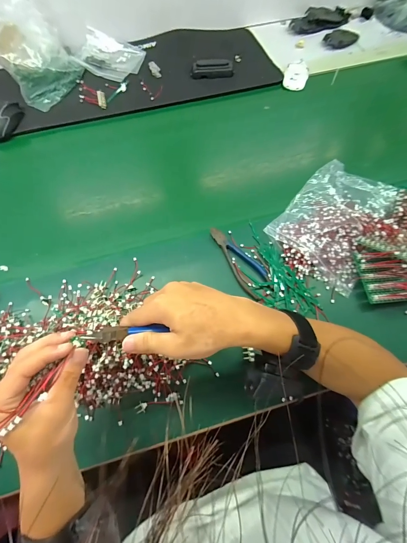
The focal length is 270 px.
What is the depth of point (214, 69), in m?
0.68
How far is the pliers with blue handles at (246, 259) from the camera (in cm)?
45.0
